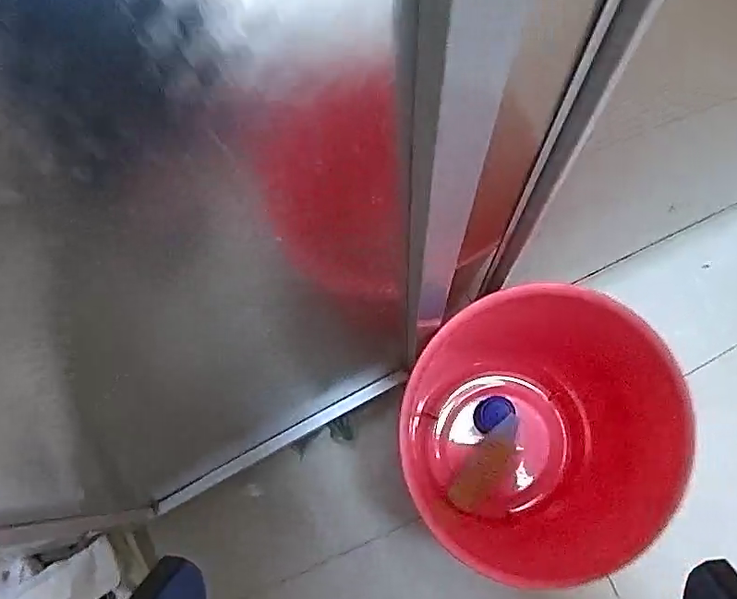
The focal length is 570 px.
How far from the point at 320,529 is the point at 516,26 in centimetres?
53.2

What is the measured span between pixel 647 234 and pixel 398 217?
40.3 centimetres

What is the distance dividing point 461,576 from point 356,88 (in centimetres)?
52.6

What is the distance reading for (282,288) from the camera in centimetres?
22.3

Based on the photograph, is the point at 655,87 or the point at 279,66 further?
the point at 655,87

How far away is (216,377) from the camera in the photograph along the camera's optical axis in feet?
0.915

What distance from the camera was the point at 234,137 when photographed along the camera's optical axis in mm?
127

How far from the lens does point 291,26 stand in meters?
0.102

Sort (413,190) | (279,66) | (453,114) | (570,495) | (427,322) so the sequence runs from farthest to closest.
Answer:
(570,495), (427,322), (413,190), (453,114), (279,66)

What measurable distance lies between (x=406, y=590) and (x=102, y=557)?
0.312 meters

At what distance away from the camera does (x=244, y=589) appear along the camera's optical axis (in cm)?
53.1

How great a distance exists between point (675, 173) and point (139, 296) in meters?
0.343

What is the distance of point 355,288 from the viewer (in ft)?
0.857

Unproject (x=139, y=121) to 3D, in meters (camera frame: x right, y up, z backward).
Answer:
(-0.047, 0.038, -0.107)

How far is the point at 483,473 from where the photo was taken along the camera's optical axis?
0.502m

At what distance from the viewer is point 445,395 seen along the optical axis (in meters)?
0.503

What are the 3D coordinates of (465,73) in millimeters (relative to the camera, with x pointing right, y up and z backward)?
(20, 52, -121)

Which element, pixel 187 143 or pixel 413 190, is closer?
pixel 187 143

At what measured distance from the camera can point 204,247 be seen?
0.547 feet

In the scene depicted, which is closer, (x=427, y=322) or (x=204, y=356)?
(x=204, y=356)

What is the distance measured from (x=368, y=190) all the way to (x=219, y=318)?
81 mm

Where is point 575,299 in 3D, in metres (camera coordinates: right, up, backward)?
(0.138, 0.002, -0.363)

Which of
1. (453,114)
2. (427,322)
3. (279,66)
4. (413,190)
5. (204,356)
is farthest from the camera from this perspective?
(427,322)
